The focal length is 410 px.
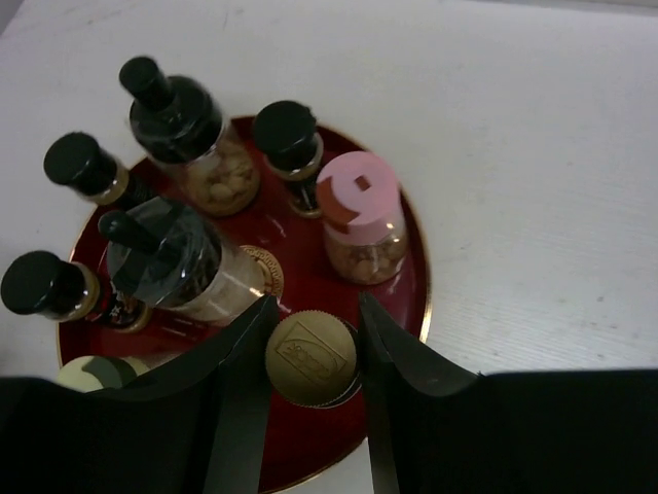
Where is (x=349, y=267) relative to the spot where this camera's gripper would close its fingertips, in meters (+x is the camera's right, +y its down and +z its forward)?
(0.018, -0.008, 0.135)

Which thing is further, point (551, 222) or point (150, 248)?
point (551, 222)

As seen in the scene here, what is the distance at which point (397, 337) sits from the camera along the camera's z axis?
0.326ft

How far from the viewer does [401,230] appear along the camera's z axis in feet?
0.875

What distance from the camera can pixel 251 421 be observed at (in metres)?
0.101

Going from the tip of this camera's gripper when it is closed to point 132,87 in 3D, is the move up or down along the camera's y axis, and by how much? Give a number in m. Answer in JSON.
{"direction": "up", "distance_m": 0.115}

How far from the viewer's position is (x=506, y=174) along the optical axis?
332mm

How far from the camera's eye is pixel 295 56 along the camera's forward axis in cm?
40.7

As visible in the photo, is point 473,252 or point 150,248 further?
point 473,252

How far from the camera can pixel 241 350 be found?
0.093 meters

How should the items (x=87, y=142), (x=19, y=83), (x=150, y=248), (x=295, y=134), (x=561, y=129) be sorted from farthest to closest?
1. (x=19, y=83)
2. (x=561, y=129)
3. (x=87, y=142)
4. (x=295, y=134)
5. (x=150, y=248)

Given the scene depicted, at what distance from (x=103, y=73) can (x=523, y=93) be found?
1.432 feet

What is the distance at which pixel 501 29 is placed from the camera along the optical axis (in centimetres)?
37.8

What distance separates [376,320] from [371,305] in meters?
0.016

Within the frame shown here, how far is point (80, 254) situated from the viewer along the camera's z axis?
34.7cm

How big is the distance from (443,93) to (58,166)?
0.314m

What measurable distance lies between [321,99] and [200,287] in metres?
0.232

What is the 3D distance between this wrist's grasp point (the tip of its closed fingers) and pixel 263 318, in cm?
3.3

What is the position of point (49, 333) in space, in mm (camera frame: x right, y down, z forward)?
(-248, 73, 353)

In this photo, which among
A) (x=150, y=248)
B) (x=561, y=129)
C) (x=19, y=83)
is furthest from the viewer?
(x=19, y=83)

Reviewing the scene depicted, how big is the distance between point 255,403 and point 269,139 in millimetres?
182

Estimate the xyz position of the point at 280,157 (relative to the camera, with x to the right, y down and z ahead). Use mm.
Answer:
(-32, -58, 253)

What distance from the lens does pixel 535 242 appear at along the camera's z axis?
310 millimetres

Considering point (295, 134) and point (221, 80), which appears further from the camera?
point (221, 80)

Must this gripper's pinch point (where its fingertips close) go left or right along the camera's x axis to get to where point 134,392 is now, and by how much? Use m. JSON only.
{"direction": "left", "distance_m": 0.026}

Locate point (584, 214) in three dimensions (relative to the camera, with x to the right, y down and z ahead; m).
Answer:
(0.197, -0.028, 0.311)

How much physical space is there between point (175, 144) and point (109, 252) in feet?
0.261
